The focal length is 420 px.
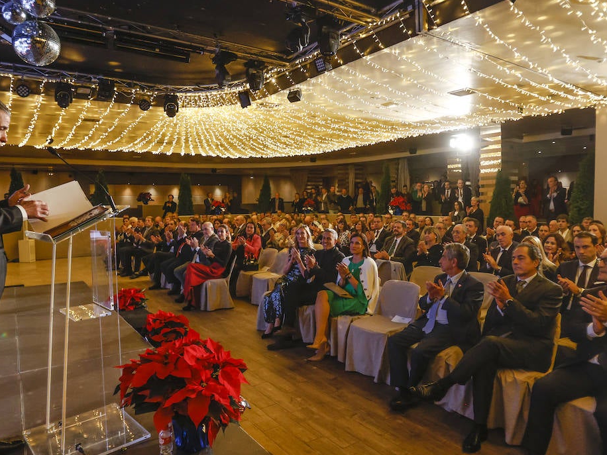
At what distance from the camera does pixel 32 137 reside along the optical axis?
1179cm

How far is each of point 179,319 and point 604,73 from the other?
6.88 meters

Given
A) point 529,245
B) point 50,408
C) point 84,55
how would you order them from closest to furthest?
point 50,408 → point 529,245 → point 84,55

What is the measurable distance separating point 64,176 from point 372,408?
754 inches

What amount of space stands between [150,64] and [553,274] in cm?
632

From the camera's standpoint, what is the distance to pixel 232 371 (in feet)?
6.22

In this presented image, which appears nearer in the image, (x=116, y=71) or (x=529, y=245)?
(x=529, y=245)

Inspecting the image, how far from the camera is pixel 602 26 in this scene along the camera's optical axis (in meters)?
4.48

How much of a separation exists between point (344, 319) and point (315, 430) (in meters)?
1.26

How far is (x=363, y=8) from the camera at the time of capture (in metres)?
4.44

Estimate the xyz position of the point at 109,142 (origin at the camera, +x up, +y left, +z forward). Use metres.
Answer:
(2.67, 6.08, 12.68)

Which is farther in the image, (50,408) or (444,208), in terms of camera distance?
(444,208)

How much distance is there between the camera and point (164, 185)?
70.2 feet

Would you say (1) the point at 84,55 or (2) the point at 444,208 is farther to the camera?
(2) the point at 444,208

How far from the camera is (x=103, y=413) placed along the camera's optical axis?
215cm

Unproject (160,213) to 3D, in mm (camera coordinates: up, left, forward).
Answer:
(632, 6408, 18244)

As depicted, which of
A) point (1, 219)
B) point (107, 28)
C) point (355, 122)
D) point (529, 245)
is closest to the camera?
point (1, 219)

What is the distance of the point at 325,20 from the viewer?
439 centimetres

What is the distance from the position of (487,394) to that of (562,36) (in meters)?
4.14

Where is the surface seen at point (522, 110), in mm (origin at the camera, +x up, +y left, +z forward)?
(2499, -4657, 8976)

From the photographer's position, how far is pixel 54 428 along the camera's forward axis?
2.01m

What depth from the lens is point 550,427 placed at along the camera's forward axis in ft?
7.93

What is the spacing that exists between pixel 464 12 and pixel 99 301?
4.04m
